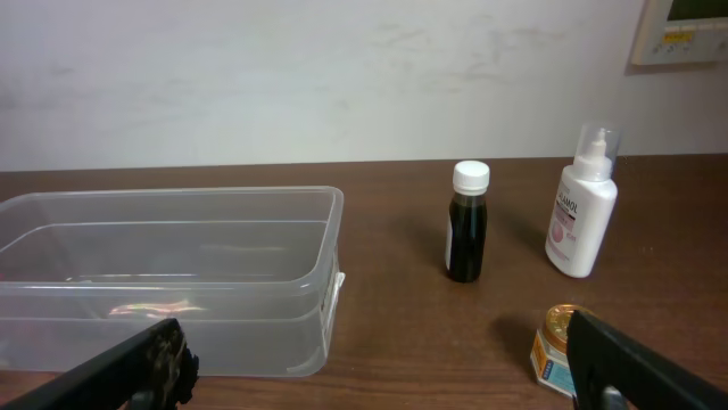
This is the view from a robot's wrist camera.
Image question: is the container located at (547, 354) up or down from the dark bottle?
down

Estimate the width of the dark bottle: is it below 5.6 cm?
yes

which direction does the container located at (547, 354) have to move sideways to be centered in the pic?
left

